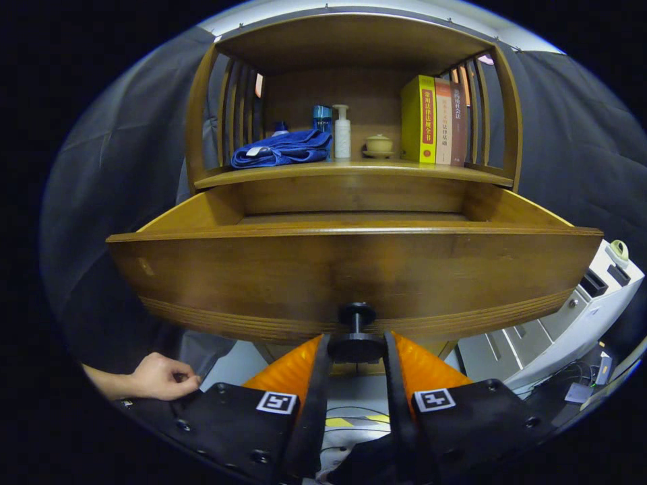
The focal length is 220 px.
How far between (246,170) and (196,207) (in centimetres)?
15.2

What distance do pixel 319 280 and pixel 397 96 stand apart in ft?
2.385

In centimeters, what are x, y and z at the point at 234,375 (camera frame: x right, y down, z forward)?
(-24.9, 38.4, 43.8)

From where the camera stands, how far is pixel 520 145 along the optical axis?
0.230 m

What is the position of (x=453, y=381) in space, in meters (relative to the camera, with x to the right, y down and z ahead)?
(0.056, 0.073, 0.067)

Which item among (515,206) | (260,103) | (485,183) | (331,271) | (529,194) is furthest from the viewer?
(529,194)

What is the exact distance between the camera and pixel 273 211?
0.511 m

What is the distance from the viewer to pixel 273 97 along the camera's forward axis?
57.2 centimetres

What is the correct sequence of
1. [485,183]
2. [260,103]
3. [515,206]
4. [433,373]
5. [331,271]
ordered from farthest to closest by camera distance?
[260,103] > [485,183] > [515,206] > [331,271] > [433,373]

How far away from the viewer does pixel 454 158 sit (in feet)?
1.490

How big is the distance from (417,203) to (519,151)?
270mm

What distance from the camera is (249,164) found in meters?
0.443

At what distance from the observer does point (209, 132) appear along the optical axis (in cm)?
86.7

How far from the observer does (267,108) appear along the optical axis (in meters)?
0.593

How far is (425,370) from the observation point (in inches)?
3.24

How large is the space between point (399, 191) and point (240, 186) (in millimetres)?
364

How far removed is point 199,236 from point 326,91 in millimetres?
696

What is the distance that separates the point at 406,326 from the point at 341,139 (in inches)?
24.04

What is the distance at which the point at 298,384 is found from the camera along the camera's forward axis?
3.23 inches

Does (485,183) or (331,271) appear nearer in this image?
(331,271)

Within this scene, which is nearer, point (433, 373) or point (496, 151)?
point (433, 373)

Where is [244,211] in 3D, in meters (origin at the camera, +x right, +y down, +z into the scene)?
(-0.194, -0.086, 0.513)

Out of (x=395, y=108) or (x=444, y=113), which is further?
(x=395, y=108)
